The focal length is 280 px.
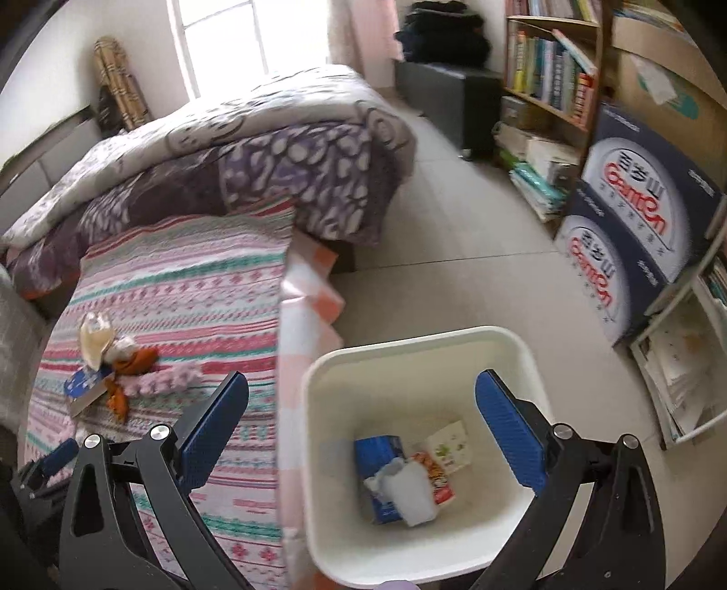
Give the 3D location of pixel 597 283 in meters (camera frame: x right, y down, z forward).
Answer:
(0.583, -0.032, 0.520)

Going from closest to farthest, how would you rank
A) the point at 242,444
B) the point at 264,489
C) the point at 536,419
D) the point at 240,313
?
1. the point at 536,419
2. the point at 264,489
3. the point at 242,444
4. the point at 240,313

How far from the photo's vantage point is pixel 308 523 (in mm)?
165

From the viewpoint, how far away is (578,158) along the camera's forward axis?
1.952 feet

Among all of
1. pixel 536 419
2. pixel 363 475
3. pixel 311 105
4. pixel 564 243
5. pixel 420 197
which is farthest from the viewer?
pixel 420 197

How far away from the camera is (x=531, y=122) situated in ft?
2.327

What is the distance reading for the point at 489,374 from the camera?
9.5cm

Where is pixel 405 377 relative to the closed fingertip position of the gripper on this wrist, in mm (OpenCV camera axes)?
(45, 54, 171)

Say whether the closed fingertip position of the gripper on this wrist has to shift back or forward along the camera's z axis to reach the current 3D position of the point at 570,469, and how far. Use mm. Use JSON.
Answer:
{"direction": "back", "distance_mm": 83}

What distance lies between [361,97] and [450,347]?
52.4 cm

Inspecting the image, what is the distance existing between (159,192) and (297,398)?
512 millimetres

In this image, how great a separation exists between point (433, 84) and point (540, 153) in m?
0.767

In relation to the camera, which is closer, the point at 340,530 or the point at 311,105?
the point at 340,530

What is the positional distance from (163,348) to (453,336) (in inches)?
13.23

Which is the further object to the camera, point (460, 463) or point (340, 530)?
point (460, 463)

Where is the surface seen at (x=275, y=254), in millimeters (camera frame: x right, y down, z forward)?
(-117, -56, 354)

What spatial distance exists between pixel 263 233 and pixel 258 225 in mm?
33

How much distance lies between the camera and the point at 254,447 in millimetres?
208

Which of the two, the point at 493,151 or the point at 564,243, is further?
the point at 493,151

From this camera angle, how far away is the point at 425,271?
0.676m

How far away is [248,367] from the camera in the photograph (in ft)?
0.846

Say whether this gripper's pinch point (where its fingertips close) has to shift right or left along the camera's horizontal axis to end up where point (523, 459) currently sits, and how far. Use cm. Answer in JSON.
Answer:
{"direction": "right", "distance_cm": 4.7}

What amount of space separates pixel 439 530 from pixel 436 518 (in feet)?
0.119

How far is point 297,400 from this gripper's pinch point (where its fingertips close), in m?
0.136

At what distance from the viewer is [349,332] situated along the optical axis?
58.8 centimetres

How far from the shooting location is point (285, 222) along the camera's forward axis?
441mm

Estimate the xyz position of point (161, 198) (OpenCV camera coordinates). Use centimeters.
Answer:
(-41.4, -20.2, 44.0)
